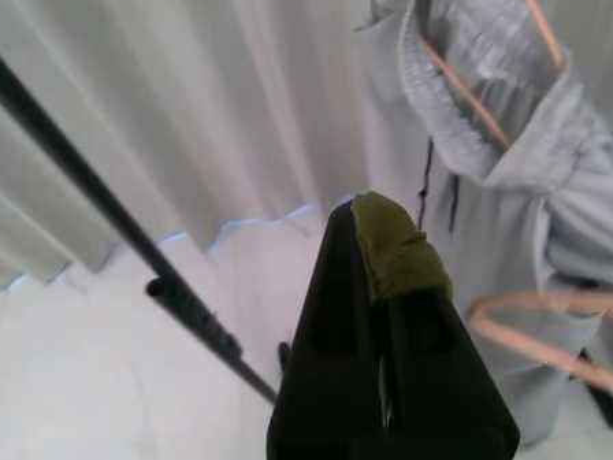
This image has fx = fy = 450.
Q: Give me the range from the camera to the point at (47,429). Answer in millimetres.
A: 1235
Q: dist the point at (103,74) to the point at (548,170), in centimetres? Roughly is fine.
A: 99
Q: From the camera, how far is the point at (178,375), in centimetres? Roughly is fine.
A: 125
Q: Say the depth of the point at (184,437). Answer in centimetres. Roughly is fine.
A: 115
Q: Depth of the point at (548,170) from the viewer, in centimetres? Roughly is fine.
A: 24
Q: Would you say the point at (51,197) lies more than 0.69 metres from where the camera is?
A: Yes
